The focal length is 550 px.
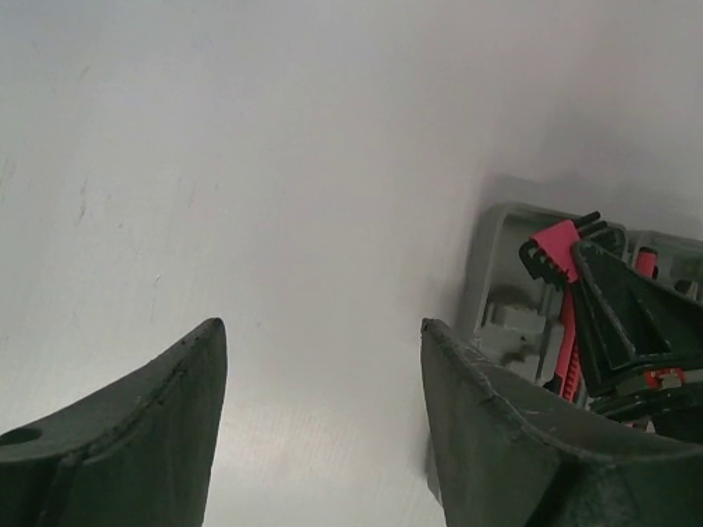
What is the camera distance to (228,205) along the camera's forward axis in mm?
276

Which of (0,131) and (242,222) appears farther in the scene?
(242,222)

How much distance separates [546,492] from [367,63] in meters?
0.27

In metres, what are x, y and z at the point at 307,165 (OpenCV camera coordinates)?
(-0.024, -0.052, 0.292)

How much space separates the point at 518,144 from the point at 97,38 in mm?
250

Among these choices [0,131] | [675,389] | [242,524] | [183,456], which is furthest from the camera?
[242,524]

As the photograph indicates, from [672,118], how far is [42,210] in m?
0.43

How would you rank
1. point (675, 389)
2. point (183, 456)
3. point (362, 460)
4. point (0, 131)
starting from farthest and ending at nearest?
point (362, 460) → point (675, 389) → point (0, 131) → point (183, 456)

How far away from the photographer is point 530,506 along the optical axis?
2.72 inches

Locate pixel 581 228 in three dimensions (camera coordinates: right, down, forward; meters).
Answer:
(0.151, -0.023, 0.364)

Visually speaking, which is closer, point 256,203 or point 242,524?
point 256,203

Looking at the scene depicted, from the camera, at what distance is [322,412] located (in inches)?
12.81

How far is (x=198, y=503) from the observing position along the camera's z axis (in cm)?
11.6

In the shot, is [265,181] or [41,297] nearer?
[41,297]

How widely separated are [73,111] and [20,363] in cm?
11.8

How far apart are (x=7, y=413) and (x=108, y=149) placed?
0.13 m

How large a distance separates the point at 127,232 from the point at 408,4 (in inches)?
7.62

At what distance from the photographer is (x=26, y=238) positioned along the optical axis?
23.7cm

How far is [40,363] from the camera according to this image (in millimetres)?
249

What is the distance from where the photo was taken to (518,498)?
0.07 meters

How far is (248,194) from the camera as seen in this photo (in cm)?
28.0

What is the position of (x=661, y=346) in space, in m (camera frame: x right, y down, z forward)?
(0.160, 0.043, 0.286)

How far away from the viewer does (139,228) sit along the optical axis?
258 mm
